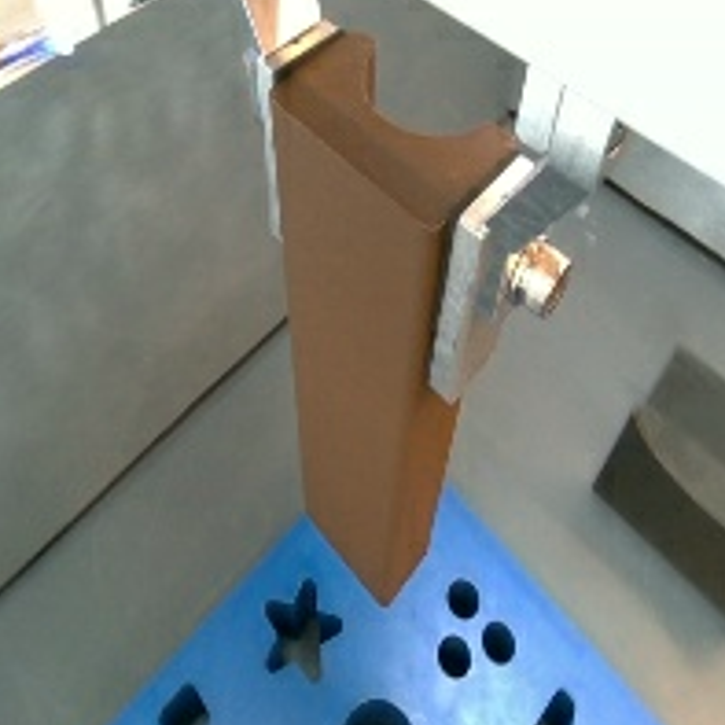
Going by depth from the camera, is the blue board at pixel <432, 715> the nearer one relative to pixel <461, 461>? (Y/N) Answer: Y
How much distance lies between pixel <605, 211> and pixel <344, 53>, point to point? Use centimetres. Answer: Approximately 48.9 cm.
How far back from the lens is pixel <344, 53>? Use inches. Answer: Pixel <344, 53> sits about 5.3 in away.
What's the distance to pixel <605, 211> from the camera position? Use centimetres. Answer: The depth is 56.1 cm.
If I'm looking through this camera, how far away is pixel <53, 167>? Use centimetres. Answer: I'd say 31.8 cm.
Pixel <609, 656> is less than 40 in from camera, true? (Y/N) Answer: Y
